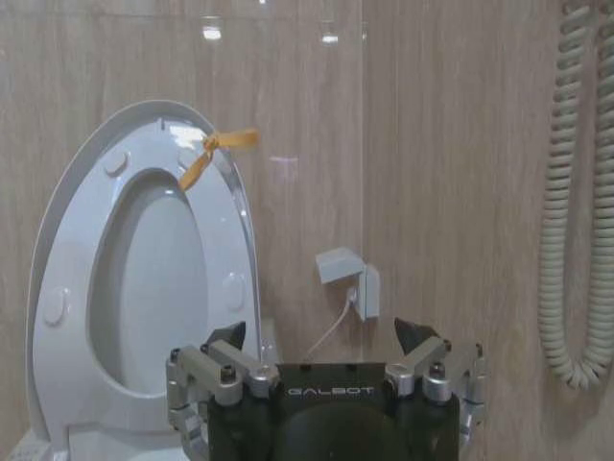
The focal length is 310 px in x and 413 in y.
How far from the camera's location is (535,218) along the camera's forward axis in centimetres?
31.5

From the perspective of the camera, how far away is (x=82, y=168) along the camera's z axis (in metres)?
0.57

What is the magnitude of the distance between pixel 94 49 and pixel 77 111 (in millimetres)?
129

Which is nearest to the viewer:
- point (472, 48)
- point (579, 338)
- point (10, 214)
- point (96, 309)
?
point (579, 338)

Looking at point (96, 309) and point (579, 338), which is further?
point (96, 309)

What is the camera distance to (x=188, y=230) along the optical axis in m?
0.60

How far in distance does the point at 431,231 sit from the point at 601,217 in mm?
296

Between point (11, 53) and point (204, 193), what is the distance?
0.66 meters

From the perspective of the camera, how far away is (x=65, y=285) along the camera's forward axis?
522 mm

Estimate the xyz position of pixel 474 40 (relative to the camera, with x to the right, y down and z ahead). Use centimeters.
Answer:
(22.0, -19.4, 41.1)

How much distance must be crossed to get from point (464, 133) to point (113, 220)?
0.60 metres

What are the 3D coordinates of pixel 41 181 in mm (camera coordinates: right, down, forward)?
(-692, -102, 794)

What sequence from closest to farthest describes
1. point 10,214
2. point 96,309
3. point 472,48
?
point 472,48 < point 96,309 < point 10,214

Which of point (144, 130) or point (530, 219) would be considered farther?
point (144, 130)

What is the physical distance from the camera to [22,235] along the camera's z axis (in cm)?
79.0

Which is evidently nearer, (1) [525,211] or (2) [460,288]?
(1) [525,211]

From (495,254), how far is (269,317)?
63.1cm

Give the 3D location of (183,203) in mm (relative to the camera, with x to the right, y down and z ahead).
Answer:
(-245, -45, 602)

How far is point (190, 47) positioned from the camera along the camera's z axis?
82.6cm

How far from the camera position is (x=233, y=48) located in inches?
33.06

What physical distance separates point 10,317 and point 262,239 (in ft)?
2.16

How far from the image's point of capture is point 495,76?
374mm

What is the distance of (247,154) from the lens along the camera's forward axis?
0.86 metres
